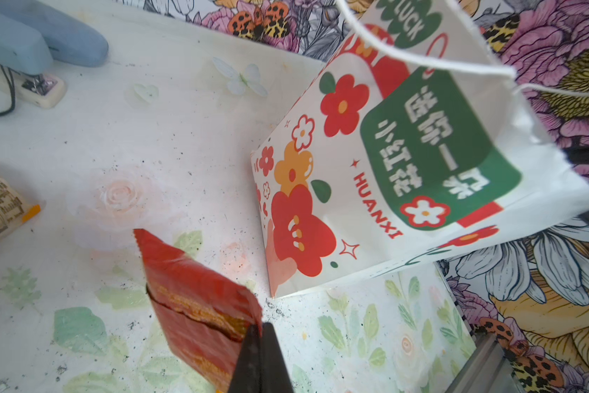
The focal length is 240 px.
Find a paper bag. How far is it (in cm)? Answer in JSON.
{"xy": [411, 166], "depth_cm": 14.5}
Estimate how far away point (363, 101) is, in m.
0.174
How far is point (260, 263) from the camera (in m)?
0.317
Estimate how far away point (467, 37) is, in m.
0.120
